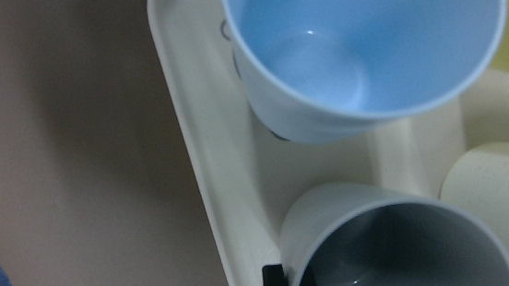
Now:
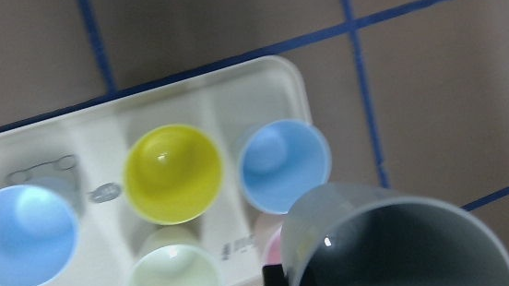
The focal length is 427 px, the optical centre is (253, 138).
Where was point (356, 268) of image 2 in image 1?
moved
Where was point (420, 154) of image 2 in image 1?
out of view
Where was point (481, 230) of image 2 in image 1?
moved
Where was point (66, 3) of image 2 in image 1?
out of view
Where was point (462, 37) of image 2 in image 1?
out of view
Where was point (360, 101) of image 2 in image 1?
out of view
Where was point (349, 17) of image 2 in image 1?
out of view
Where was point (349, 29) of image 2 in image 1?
out of view
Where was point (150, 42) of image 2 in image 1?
out of view
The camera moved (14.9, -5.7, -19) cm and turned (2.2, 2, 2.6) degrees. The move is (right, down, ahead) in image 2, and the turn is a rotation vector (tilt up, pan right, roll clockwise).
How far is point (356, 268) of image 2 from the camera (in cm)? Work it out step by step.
Same point in image 1: it moved, so can't triangulate
Depth by eye ≈ 21.4 cm
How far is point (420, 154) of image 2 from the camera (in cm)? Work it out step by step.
Same point in image 1: out of view, so can't triangulate
Depth by eye ≈ 45.3 cm
